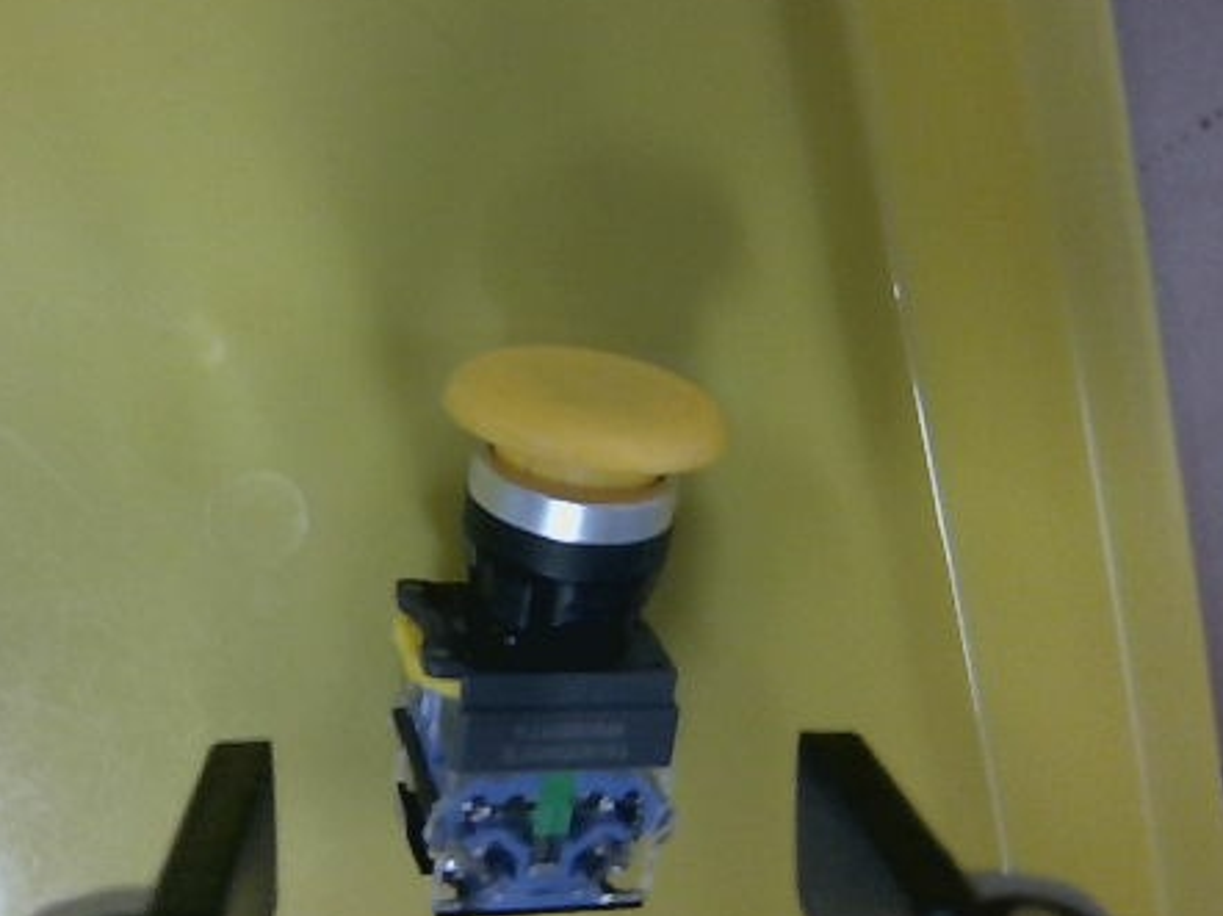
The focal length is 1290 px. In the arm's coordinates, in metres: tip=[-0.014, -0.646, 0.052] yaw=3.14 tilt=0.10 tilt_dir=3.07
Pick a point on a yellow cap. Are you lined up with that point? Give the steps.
Yellow cap: at (582, 419)
Where the gripper would land: (510, 738)
Gap right in the picture ≈ 0.010 m
Gap up in the picture ≈ 0.044 m
Picture right, in the arm's axes = (cos(yaw), sin(yaw)) = (cos(3.14), sin(3.14)) = (-1.000, 0.002)
Picture up, in the arm's axes = (-sin(yaw), cos(yaw)) = (-0.002, -1.000)
Move = gap right * picture right + gap up * picture up = 0.010 * (-1.000, 0.002) + 0.044 * (-0.002, -1.000) = (-0.010, -0.044) m
Goal = tip + move = (-0.014, -0.646) + (-0.010, -0.044) = (-0.024, -0.690) m
Length of the move = sqrt((-0.010)^2 + (-0.044)^2) = 0.045 m
Lined up (within 0.02 m)? 0.045 >= 0.02, so no
